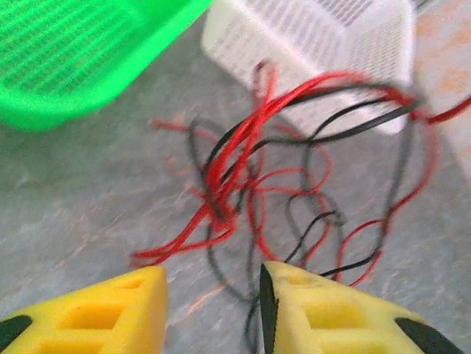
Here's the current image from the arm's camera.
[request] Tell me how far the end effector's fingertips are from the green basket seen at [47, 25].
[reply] 32.3 cm
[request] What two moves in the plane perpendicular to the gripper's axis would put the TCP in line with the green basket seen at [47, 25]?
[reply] 16.0 cm to the left, 3.7 cm up
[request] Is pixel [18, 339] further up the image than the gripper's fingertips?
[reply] no
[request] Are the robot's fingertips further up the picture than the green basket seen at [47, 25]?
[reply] no
